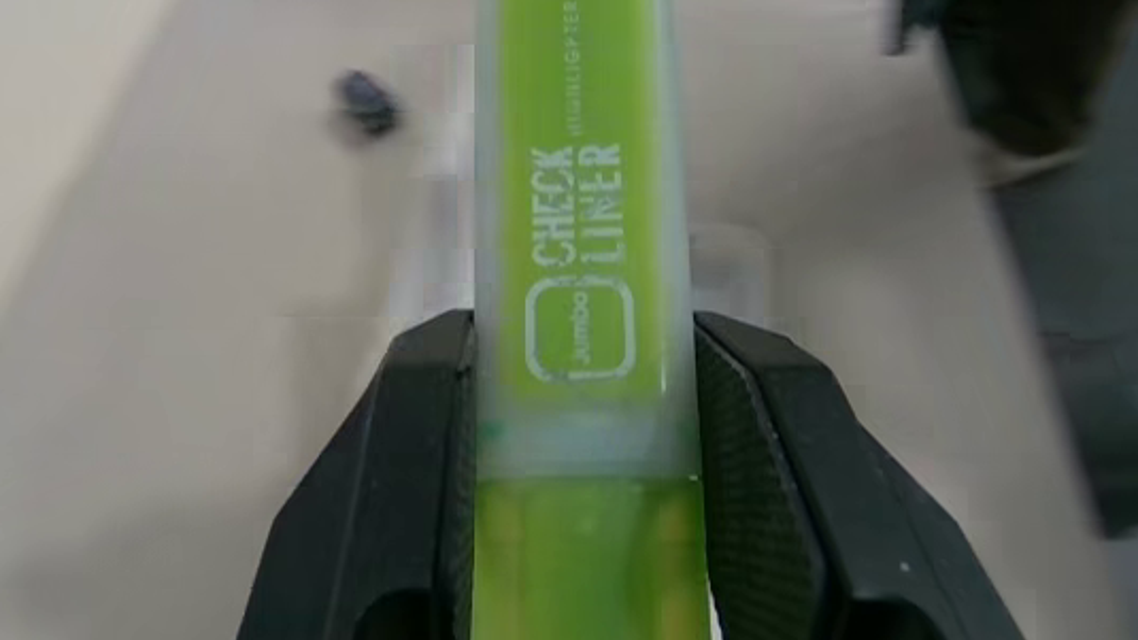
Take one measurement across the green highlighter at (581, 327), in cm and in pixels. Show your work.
Actual size ~ 2.3 cm
Endpoints: (477, 327), (692, 327)
Size in the image = 692 - 477 = 215 px
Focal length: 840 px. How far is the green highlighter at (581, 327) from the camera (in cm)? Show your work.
Depth = focal length * actual size / size in the image = 840 * 2.3 / 215 = 9.0 cm
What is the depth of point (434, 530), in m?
0.061
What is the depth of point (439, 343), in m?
0.085
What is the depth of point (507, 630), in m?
0.083
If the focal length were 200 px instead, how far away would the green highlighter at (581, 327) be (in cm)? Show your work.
Depth = focal length * actual size / size in the image = 200 * 2.3 / 215 = 2.1 cm
